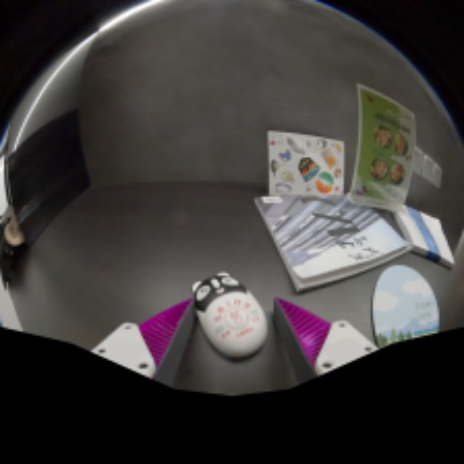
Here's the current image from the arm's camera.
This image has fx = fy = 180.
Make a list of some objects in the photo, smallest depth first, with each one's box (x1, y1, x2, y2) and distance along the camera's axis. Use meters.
1. gray magazine: [255, 195, 410, 292]; 0.270 m
2. white sticker sheet: [267, 130, 344, 197]; 0.384 m

